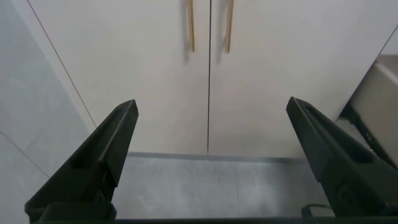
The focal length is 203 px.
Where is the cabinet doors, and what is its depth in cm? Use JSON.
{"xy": [280, 74], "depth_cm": 50.7}
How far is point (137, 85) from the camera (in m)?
0.54
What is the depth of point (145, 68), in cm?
50.4
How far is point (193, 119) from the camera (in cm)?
62.8
